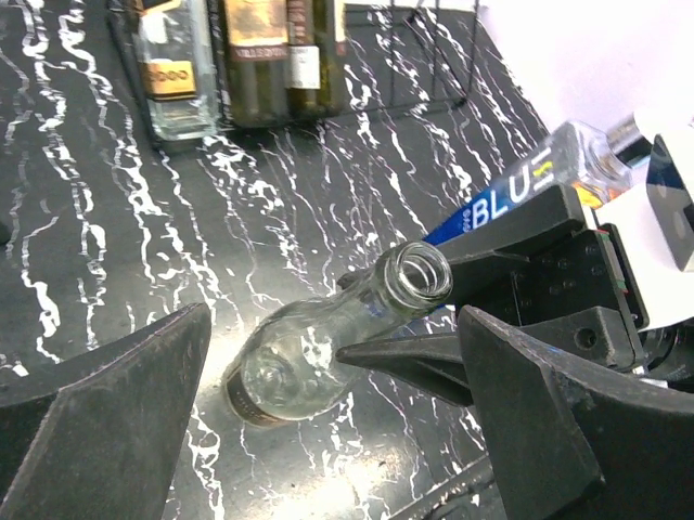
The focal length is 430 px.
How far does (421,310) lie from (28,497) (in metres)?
0.15

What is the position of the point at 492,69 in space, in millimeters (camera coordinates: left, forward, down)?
(-290, 794, -365)

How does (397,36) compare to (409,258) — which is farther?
(397,36)

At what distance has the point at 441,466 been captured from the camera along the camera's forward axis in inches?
18.05

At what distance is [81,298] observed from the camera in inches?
15.47

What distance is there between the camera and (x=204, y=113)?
0.47 metres

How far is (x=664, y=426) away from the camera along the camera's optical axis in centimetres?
6.6

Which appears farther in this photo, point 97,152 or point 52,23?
point 52,23

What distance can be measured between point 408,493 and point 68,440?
1.453 feet

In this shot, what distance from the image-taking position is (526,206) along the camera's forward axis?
199mm

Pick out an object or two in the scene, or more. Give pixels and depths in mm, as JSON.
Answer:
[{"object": "blue-labelled bottle", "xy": [521, 190], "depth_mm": 332}]

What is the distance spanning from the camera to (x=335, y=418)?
0.44 meters

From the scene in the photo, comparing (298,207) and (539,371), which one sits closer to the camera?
(539,371)

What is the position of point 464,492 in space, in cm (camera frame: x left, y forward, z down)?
(-13.7, 45.8, 24.9)

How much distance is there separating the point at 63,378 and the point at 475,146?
2.279 ft

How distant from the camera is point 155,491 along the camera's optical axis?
9.7cm

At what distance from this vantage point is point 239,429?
0.40 metres

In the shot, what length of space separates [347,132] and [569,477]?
0.56 metres
